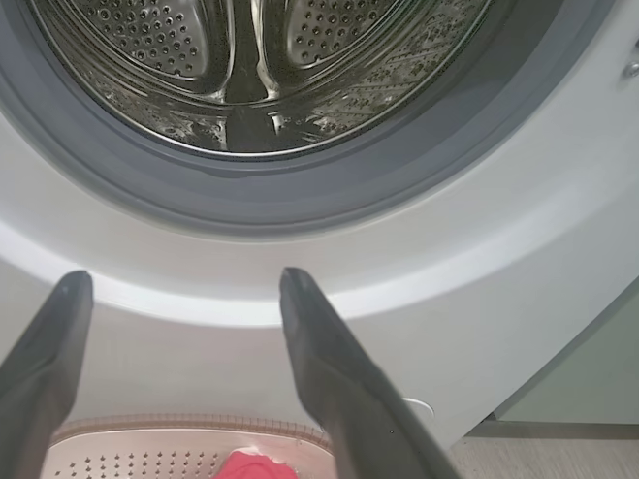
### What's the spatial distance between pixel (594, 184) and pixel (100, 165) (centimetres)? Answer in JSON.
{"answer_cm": 31.3}

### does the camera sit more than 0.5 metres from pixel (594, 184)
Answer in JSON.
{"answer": false}

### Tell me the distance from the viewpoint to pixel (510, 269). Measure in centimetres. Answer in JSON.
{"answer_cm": 37.7}

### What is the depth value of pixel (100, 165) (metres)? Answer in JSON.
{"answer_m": 0.279}

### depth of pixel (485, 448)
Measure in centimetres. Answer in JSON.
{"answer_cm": 66.1}

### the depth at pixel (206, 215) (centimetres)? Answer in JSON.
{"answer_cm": 32.3}

